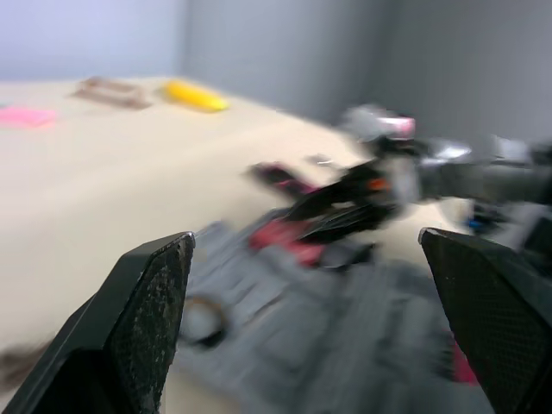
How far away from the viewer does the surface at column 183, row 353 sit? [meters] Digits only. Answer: 0.190
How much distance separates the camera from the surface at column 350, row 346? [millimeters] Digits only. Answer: 214
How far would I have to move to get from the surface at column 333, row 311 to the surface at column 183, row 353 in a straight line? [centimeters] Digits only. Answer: 10.7
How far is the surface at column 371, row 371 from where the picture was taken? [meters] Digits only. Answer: 0.204
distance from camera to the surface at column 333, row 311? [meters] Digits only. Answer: 0.243
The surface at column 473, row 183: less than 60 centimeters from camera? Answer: Yes.
